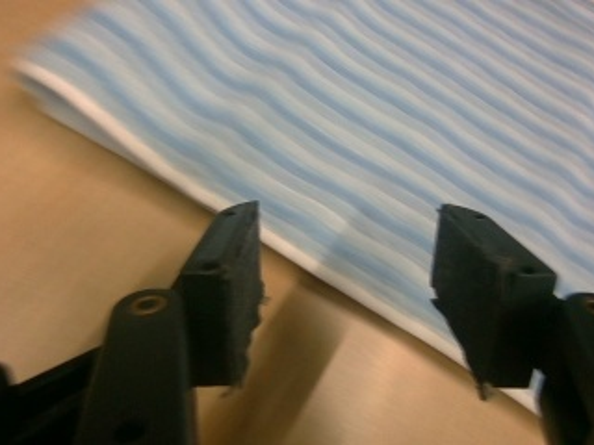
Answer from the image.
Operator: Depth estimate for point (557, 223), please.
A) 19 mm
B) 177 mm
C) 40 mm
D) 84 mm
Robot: B
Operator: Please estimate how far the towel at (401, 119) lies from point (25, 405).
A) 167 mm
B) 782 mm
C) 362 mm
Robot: A
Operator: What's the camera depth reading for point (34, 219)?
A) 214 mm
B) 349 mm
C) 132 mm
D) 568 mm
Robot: C
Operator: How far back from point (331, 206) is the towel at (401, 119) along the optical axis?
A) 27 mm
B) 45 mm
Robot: A
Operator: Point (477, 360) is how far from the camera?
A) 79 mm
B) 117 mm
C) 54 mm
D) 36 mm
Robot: A
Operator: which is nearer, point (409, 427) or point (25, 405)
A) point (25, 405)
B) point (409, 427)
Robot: A
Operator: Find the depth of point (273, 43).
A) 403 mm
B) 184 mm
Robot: B
